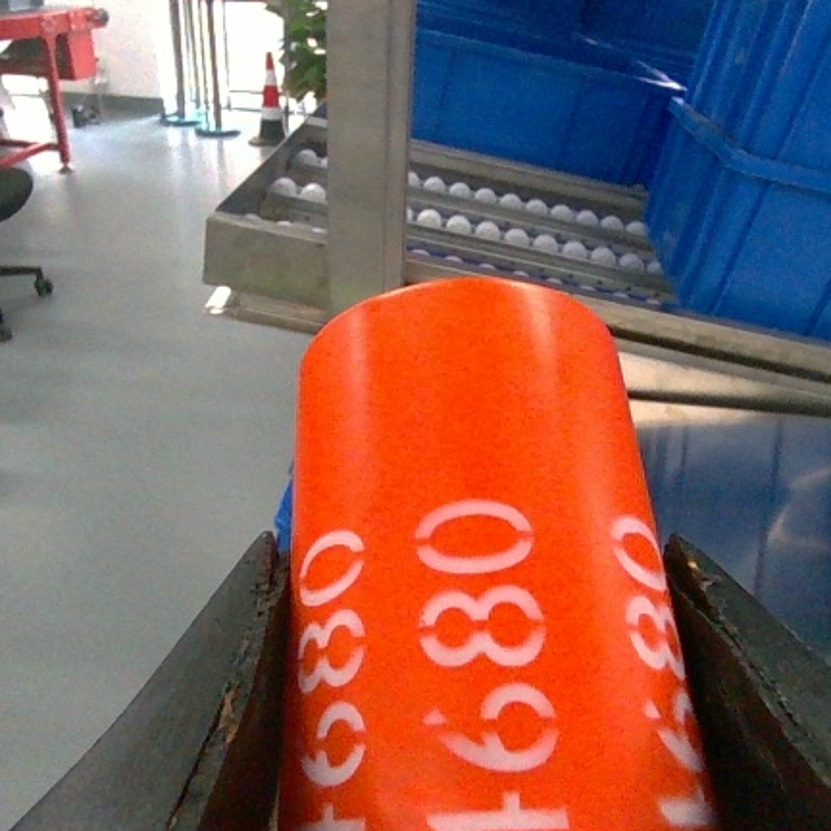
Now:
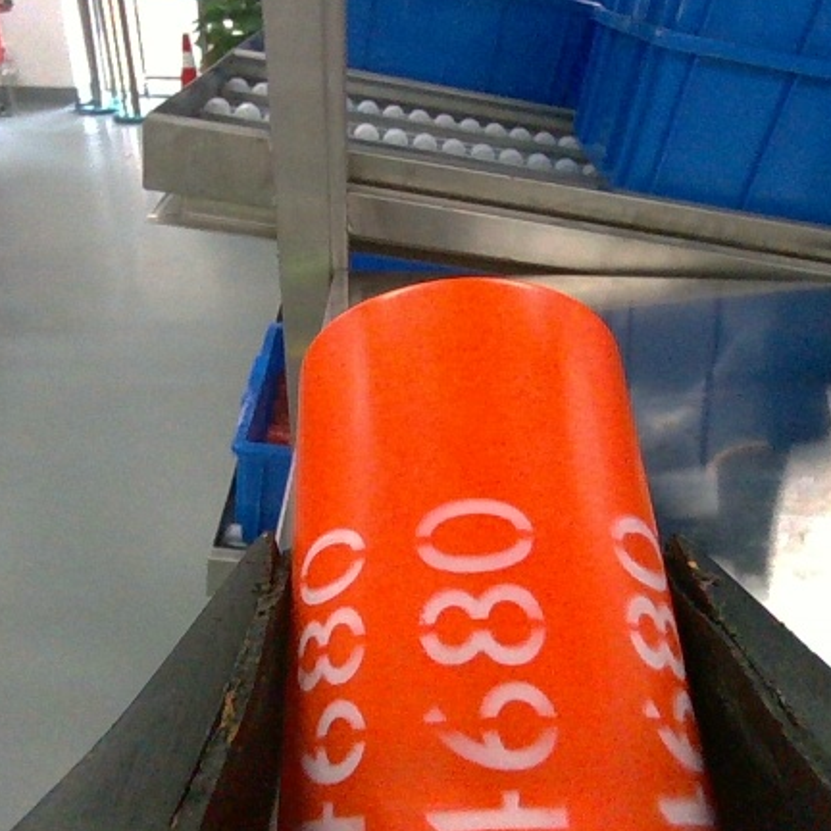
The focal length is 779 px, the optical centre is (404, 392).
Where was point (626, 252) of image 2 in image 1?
[684, 379]
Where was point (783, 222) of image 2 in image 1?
out of view
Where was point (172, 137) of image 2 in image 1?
[232, 238]
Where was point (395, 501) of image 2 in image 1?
moved
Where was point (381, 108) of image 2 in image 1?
[448, 185]
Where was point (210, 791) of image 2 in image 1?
on the gripper
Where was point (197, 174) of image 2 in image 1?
[256, 274]
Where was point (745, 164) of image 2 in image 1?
[818, 288]
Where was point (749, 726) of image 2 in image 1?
on the gripper
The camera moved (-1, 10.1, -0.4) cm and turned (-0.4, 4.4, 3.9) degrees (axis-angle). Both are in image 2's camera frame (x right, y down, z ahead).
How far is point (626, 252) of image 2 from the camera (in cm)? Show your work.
Match in image 1: (684, 379)
Lens distortion: small
Corrected for the turn = (684, 379) rotated by (0.4, -4.4, -3.9) degrees = (617, 357)
Disparity in y = 357 - 252 = 105 px
Pixels from centre = 357 - 392 = -35 px
Depth = (focal length × move down - pixels from centre × move ahead) / disparity = (779 × 10.1 - (-35) × (-0.4)) / 105 = (7867.9 - 14) / 105 = 7853.9 / 105 = 74.8 cm
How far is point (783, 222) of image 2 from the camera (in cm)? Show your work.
Match in image 1: out of view, so can't triangulate
Depth ≈ 77.6 cm
